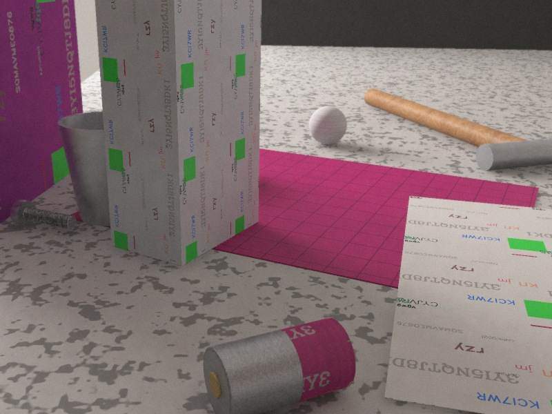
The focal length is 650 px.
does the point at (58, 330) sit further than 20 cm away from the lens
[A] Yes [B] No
[A] Yes
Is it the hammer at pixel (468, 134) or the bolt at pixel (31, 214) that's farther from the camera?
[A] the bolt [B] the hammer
[B] the hammer
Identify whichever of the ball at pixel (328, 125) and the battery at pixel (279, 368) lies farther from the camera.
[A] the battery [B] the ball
[B] the ball
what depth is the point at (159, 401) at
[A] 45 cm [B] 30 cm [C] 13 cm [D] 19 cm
[B] 30 cm
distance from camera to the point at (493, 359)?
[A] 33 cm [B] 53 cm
[A] 33 cm
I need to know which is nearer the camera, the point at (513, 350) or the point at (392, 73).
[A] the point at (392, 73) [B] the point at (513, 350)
[B] the point at (513, 350)
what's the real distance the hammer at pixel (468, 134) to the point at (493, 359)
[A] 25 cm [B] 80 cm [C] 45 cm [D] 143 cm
[C] 45 cm
